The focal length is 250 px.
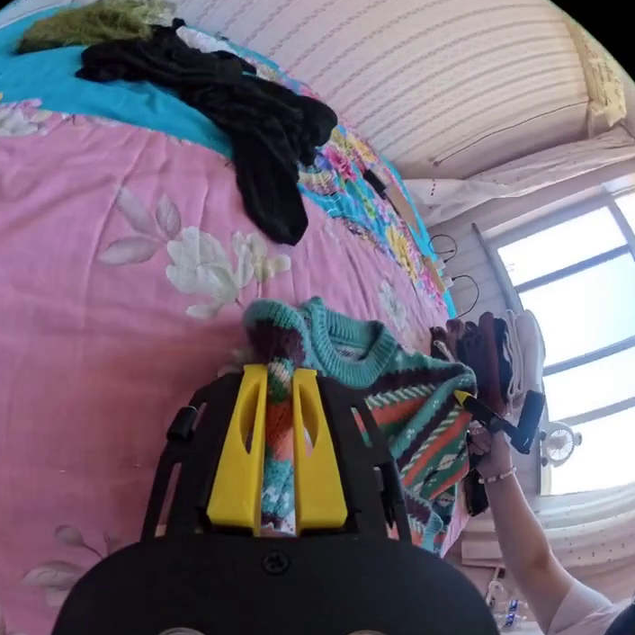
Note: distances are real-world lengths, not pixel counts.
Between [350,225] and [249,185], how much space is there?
0.914ft

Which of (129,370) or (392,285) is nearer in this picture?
(129,370)

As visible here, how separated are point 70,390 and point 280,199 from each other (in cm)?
29.7

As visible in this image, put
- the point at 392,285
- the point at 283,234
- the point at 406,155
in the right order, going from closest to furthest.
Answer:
1. the point at 283,234
2. the point at 392,285
3. the point at 406,155

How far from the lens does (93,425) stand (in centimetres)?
10.3

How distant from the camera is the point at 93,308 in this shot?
0.129 metres

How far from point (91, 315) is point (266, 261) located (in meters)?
0.185

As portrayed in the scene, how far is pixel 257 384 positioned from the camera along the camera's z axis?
4.04 inches

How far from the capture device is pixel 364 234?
56.3 centimetres

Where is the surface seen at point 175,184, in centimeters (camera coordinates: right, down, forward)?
(-13.7, -14.2, 21.7)

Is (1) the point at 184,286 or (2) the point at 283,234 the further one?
(2) the point at 283,234

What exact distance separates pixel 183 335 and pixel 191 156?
229 mm

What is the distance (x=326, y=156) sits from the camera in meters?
0.602

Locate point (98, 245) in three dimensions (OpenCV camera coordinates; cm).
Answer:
(-15.9, -6.2, 14.3)

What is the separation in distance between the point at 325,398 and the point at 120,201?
0.226 meters

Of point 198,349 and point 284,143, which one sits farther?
point 284,143

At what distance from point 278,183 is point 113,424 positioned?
0.317 m

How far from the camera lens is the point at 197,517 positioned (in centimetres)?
4.7

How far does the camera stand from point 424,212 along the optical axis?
1565 mm

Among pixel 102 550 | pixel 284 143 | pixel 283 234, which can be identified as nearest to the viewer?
pixel 102 550

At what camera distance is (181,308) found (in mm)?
182

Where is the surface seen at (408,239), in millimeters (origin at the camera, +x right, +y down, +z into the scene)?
(324, -281, 869)

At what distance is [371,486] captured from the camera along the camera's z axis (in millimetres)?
62
